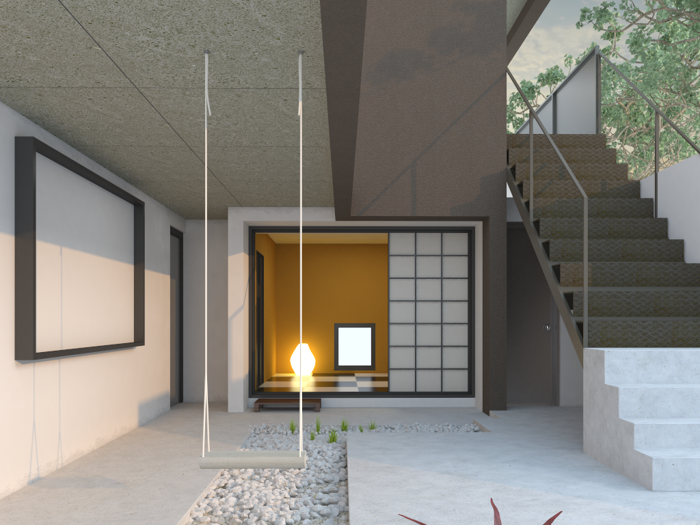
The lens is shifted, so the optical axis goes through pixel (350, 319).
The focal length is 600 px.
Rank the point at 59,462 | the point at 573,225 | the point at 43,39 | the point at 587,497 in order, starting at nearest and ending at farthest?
the point at 43,39, the point at 587,497, the point at 59,462, the point at 573,225

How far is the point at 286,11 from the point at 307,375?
7.17m

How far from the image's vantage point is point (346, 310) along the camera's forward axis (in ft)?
31.5

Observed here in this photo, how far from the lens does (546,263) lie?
16.2 ft

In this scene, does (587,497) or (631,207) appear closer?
(587,497)

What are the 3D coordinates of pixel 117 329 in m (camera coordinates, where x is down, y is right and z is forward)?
(0.09, -1.92, 4.99)

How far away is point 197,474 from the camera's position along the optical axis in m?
3.86

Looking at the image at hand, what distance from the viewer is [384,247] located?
9610 millimetres

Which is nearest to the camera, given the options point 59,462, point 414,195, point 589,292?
point 59,462

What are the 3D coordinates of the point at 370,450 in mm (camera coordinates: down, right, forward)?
(928, 143, 4265)

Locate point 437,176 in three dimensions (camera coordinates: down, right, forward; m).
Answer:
(-1.45, 0.89, 6.14)

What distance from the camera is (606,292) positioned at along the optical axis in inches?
175

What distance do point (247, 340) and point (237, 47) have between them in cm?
432

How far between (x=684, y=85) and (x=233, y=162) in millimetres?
5785

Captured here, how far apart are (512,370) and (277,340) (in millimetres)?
4200

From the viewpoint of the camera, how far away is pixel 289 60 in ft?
9.15

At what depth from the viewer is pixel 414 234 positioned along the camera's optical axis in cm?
692

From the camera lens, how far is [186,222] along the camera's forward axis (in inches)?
285

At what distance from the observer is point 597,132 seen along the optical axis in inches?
262

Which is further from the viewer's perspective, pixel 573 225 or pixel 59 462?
pixel 573 225

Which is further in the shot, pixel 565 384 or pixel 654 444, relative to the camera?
pixel 565 384

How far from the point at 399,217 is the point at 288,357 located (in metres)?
4.07

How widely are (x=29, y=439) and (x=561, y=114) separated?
709 cm
